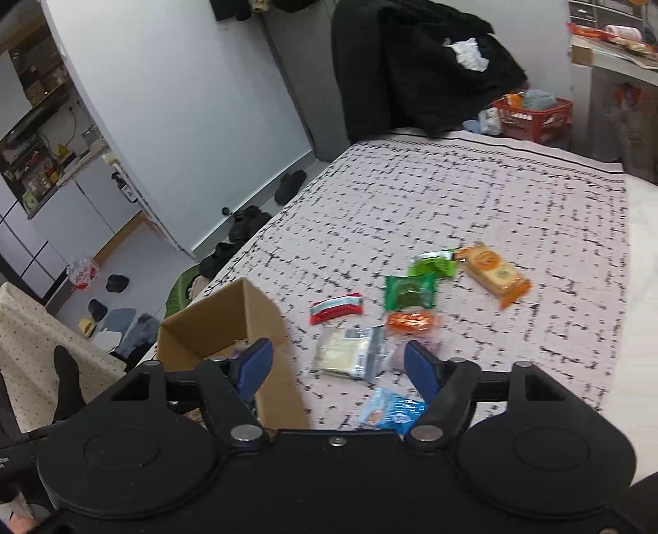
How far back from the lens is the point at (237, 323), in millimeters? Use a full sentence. The z-distance from the camera to the point at (237, 323) is 402 mm.
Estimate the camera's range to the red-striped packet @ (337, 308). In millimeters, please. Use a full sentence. Looking through the camera, the red-striped packet @ (337, 308) is about 402 mm away.
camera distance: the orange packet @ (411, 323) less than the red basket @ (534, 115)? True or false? True
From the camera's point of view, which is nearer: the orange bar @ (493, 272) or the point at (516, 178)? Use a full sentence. Between the orange bar @ (493, 272) and the point at (516, 178), the lens is nearest to the orange bar @ (493, 272).
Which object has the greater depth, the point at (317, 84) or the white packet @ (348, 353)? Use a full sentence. Ranking the point at (317, 84) and the white packet @ (348, 353) by depth, the farther comes out as the point at (317, 84).
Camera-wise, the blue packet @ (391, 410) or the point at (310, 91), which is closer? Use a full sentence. Depth-wise, of the blue packet @ (391, 410) and the point at (310, 91), the nearer is the blue packet @ (391, 410).
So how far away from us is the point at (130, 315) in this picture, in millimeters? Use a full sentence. The range from the camera to the point at (130, 315) is 1375 mm.
